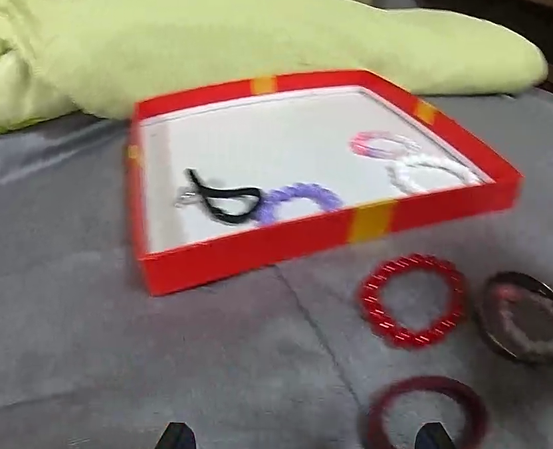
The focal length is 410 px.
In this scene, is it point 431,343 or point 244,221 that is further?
point 244,221

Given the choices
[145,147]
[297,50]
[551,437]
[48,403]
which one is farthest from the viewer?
[297,50]

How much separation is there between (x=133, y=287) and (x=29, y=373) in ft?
0.262

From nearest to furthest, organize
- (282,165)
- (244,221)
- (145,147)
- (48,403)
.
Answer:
(48,403) < (244,221) < (282,165) < (145,147)

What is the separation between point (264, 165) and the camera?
1.078 ft

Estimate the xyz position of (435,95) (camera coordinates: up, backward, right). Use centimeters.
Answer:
(18.5, -50.7, 20.7)

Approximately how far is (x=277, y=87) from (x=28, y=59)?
0.900 ft

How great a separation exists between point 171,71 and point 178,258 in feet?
0.893

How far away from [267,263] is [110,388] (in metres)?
0.112

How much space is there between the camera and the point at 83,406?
16.4cm

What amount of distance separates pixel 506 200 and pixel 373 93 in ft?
0.772

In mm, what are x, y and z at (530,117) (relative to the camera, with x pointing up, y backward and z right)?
(168, -474, 337)

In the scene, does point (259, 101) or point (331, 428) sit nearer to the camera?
point (331, 428)

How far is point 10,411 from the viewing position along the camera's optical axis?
0.529 ft

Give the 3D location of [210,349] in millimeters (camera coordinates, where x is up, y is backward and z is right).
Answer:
(-60, -191, -33)

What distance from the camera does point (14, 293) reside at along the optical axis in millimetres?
234

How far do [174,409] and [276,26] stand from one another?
40.1 centimetres

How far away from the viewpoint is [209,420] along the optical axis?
158 millimetres

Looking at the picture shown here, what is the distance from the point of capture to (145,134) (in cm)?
40.3

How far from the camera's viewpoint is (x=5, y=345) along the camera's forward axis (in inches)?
7.79

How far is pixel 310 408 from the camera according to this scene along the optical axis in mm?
161

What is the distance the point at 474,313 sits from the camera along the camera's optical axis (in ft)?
0.649

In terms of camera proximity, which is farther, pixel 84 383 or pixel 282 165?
pixel 282 165
